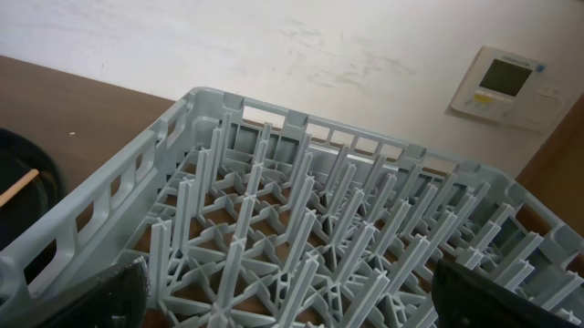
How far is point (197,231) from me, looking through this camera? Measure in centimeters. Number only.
30.5
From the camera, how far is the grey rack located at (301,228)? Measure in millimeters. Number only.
258
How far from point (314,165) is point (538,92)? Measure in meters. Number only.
0.524
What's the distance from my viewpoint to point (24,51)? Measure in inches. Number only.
22.0
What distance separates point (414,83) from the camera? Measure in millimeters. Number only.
596
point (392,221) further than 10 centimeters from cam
yes
